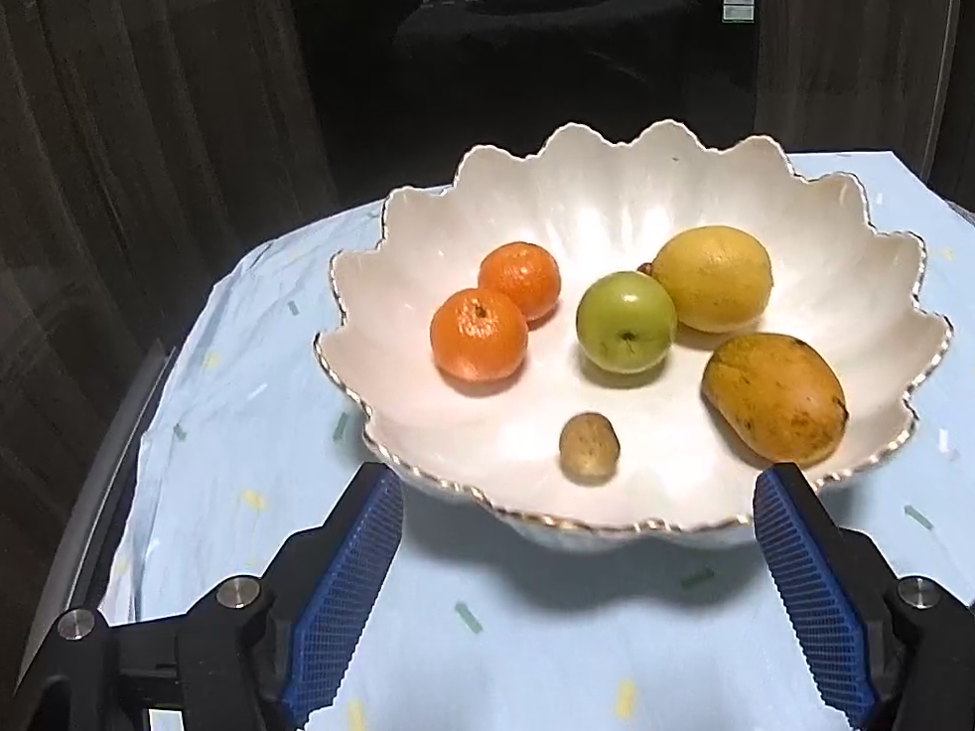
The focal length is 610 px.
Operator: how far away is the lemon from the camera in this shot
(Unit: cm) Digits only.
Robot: 28.5
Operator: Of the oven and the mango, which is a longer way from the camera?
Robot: oven
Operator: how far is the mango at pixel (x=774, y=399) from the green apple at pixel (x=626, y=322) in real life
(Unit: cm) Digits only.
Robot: 7.7
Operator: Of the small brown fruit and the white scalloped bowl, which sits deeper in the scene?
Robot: white scalloped bowl
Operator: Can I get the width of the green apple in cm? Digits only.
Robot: 4.7
